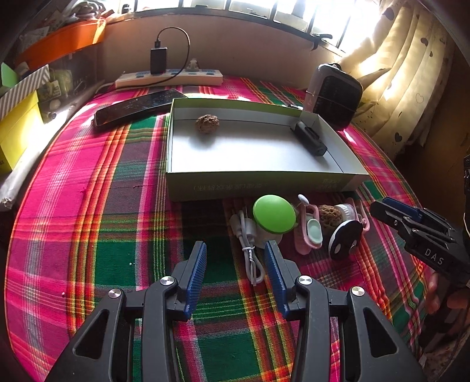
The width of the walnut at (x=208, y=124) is 3.0 centimetres.
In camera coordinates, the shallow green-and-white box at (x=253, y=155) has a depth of 21.2 centimetres.
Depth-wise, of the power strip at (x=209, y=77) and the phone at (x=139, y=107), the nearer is the phone.
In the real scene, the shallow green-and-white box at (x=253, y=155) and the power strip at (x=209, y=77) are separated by 27.2 centimetres, point to point.
